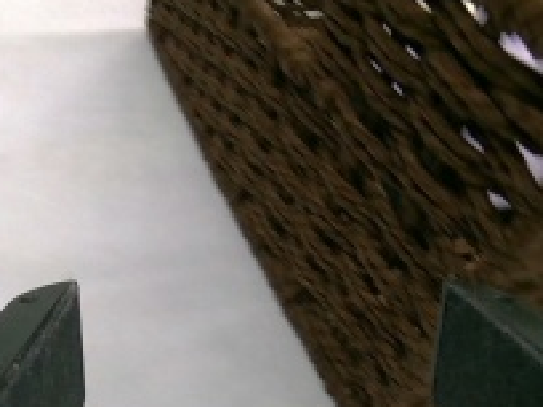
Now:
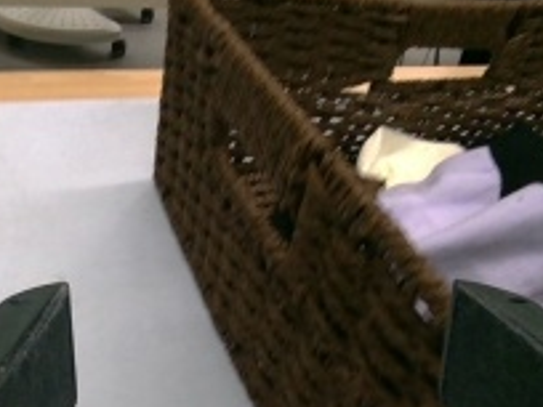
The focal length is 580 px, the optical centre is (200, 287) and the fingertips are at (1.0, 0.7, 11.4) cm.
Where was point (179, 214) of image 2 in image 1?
[175, 56]
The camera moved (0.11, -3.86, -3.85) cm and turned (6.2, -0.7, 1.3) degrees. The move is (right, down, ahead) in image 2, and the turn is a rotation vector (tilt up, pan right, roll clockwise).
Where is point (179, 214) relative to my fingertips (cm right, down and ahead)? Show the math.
In image 1: (175, 56)
Lens distortion: small
Without the rotation = (175, 56) rotated by (-6.2, 0.7, -1.3) degrees = (179, 127)
Parallax in y = 127 − 214 = -87 px
Pixels from centre = 127 − 287 = -160 px
Depth = (focal length × move down − pixels from centre × move ahead) ÷ parallax = (580 × (-3.86) − (-160) × (-3.85)) ÷ (-87) = (-2238.8 − 616) ÷ (-87) = -2854.8 ÷ (-87) = 32.8 cm
Right of the camera = (x − centre x) × depth ÷ focal length = (179 − 200) × 32.8 ÷ 580 = -1.2 cm
Down from the camera = (y − centre y) × depth ÷ focal length = (214 − 287) × 32.8 ÷ 580 = -4.1 cm
From the fingertips = (right, down, depth) − fingertips = (-1.2, -4.1, 32.8) − (1.0, 0.7, 11.4) = (-2.2, -4.8, 21.4) cm
Between the fingers? no
